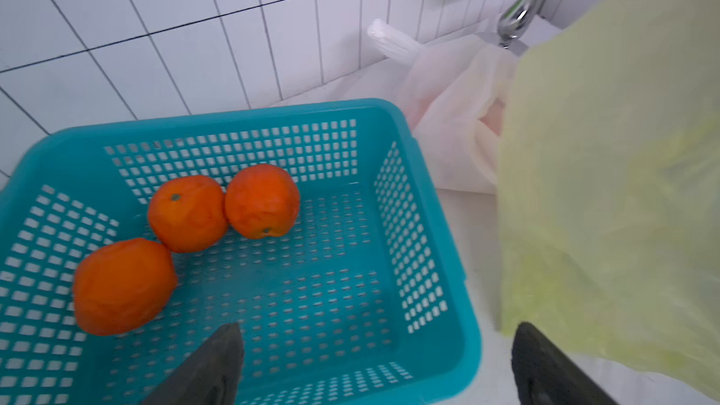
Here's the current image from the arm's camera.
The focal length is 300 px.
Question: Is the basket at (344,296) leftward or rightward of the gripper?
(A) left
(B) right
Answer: A

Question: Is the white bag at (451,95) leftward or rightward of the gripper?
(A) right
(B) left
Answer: A

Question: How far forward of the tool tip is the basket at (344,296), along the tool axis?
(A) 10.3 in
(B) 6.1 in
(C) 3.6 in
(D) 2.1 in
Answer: B

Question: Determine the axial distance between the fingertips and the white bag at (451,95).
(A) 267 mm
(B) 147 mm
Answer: A

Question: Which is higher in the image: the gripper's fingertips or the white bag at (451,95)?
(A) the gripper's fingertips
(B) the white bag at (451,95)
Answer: B

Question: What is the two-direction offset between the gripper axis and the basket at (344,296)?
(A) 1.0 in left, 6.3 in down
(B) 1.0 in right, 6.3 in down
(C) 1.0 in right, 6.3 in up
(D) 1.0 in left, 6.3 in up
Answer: A

